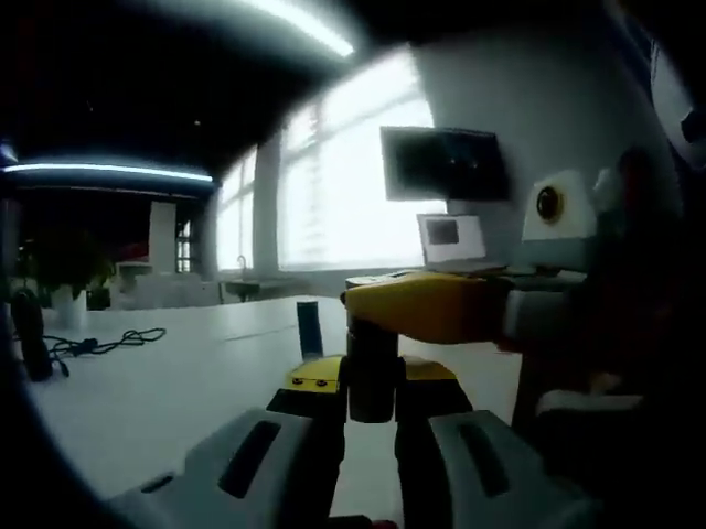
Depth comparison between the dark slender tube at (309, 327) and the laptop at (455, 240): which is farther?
the laptop
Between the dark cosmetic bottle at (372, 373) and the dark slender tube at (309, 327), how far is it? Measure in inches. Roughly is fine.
9 in
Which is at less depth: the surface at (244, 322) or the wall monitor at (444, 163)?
the surface at (244, 322)
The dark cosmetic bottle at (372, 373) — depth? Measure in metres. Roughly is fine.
0.10 m
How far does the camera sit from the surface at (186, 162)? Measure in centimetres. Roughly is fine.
270 cm
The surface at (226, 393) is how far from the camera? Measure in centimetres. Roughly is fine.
24 cm
